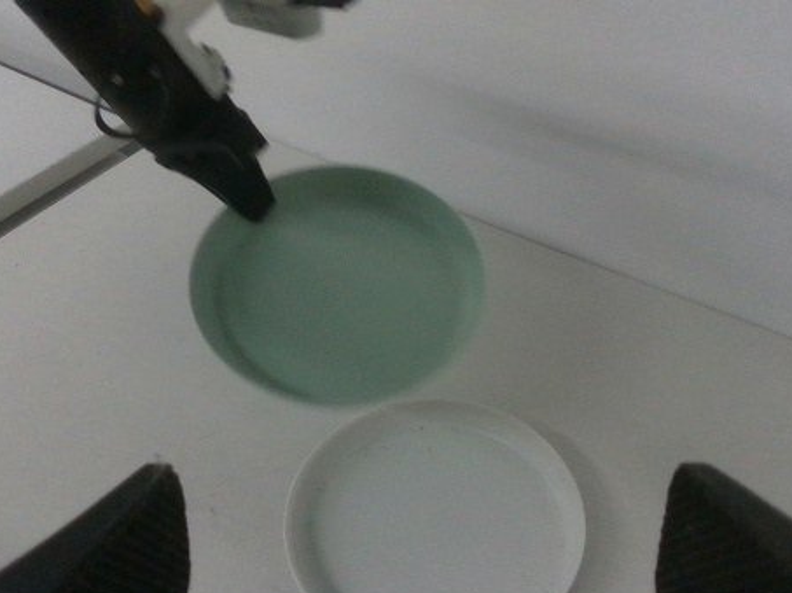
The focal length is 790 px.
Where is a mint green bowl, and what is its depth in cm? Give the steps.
Position in the image: (336, 287)
Edge pixels: (191, 285), (483, 285)
Size in pixels = 483 - 191 = 292 px
Actual size: about 18.3 cm
Depth = focal length * actual size / size in pixels = 790 * 18.3 / 292 = 49.5 cm
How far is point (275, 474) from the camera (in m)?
0.546
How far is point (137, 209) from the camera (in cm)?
75.7
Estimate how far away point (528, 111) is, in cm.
62.5
